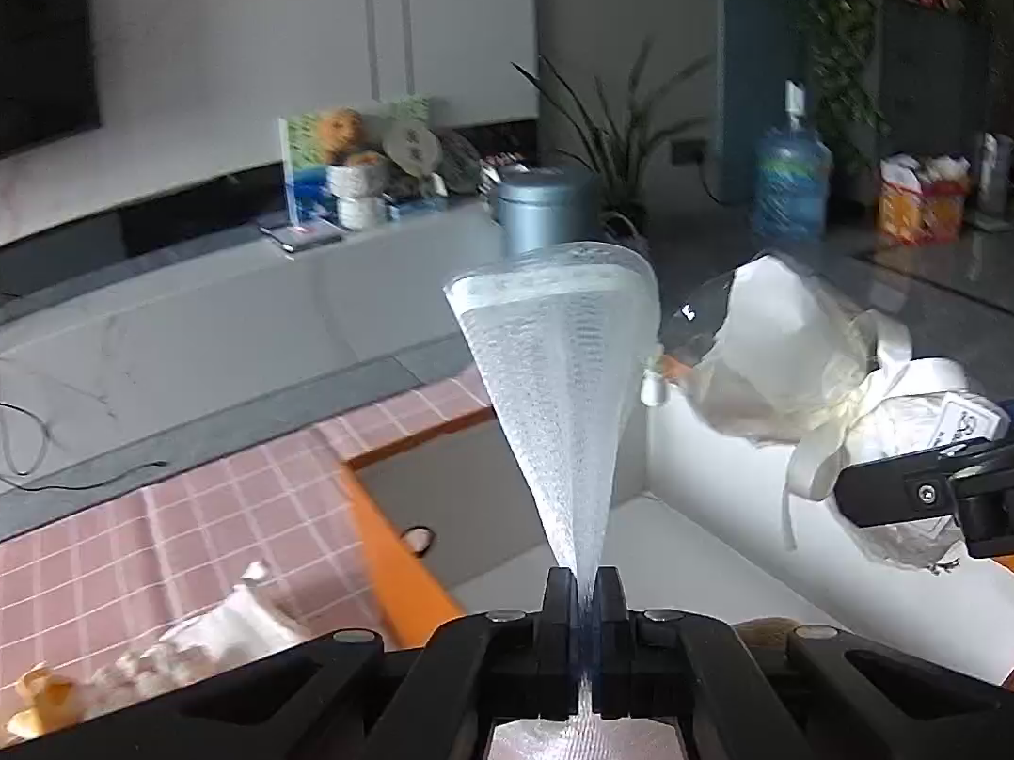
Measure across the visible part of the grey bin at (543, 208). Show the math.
Physical size: about 24.7 cm
Opposite edges: (496, 217), (599, 196)
Apparent size = sqrt((599 - 496)^2 + (217 - 196)^2) = 105 px
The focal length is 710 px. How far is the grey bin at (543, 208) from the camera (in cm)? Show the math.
Distance = focal length * physical size / apparent size = 710 * 24.7 / 105 = 167.0 cm
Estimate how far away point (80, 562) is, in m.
0.425
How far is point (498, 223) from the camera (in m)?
1.747
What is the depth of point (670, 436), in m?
0.483
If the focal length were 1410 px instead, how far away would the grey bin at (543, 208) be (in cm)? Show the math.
Distance = focal length * physical size / apparent size = 1410 * 24.7 / 105 = 331.7 cm
